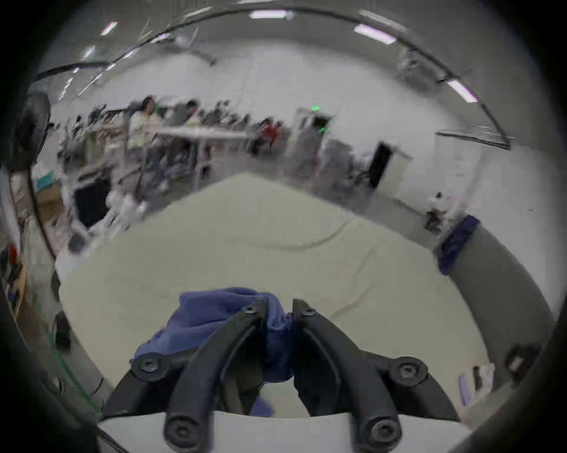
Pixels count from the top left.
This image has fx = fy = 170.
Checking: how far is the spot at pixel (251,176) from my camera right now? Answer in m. The depth is 1.36 m.
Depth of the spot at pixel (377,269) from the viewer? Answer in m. Looks like 0.72 m.
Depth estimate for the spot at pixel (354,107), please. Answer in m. 5.21 m or so.
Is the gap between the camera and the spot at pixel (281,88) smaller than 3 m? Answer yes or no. no
